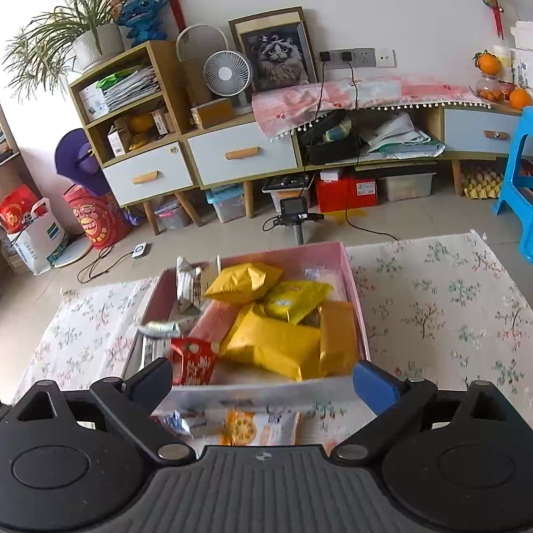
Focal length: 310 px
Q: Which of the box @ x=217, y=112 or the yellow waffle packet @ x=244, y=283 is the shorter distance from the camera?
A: the yellow waffle packet
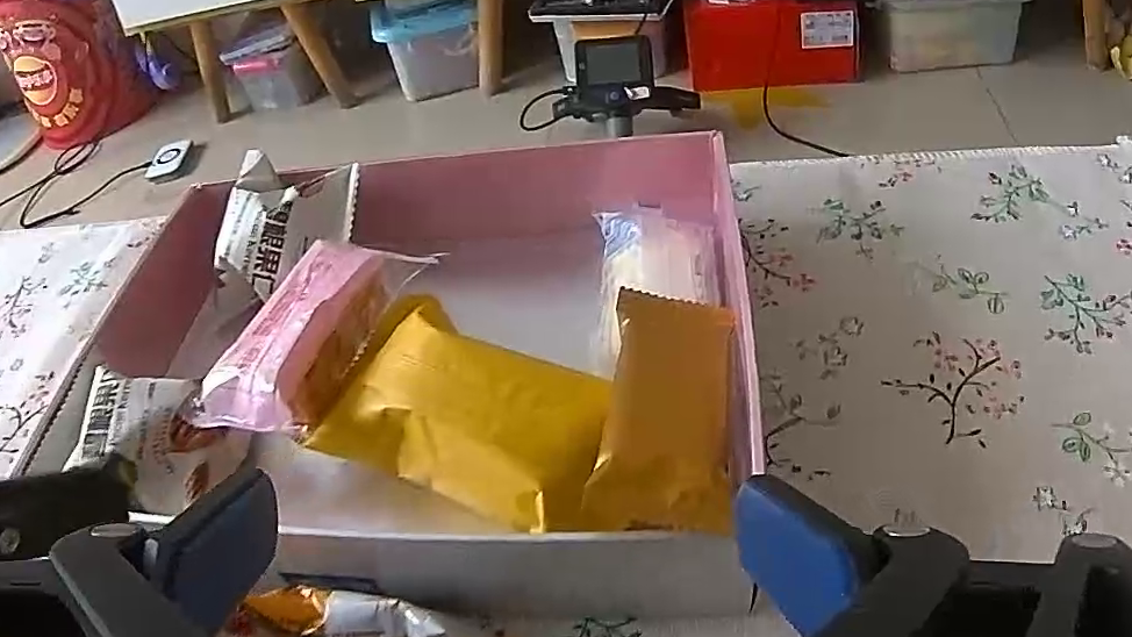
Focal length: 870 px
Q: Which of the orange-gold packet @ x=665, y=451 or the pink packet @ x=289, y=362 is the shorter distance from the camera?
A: the orange-gold packet
